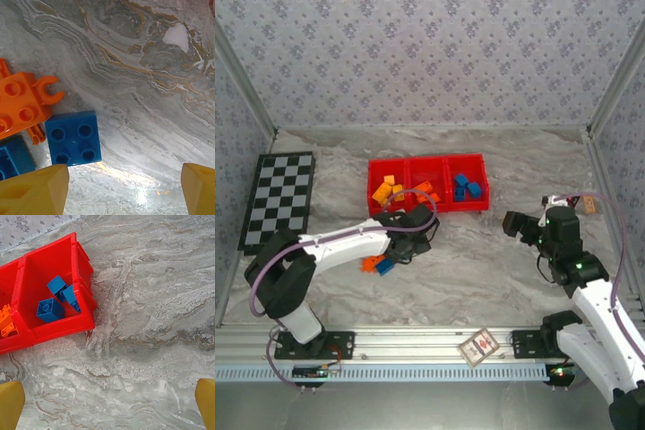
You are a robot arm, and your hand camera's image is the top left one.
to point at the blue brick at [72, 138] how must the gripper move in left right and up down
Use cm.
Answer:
Left by 3.2 centimeters, up by 0.7 centimeters
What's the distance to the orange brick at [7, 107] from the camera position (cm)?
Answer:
10.1 centimeters
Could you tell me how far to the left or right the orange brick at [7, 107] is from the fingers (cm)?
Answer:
Left by 6.7 centimeters
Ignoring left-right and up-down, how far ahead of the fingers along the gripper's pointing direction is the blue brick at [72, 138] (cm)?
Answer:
2.1 centimeters
